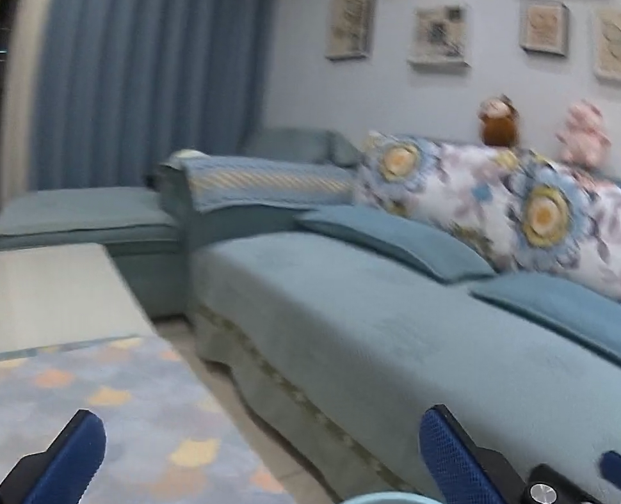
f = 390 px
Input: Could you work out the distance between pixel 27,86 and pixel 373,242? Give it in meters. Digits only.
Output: 2.042
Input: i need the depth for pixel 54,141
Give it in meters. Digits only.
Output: 1.849
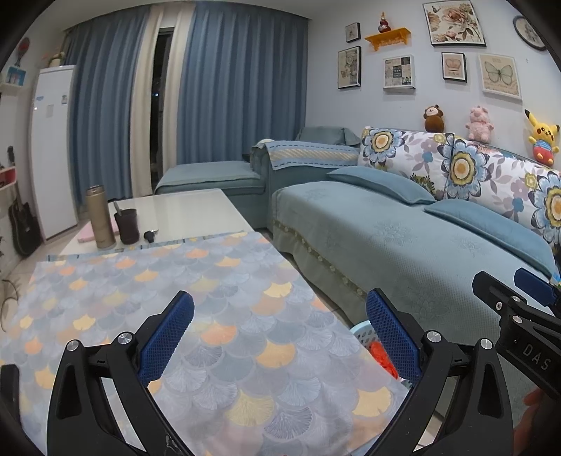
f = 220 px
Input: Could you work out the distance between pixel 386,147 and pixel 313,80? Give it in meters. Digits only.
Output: 1.636
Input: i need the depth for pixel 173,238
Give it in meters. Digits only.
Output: 0.581
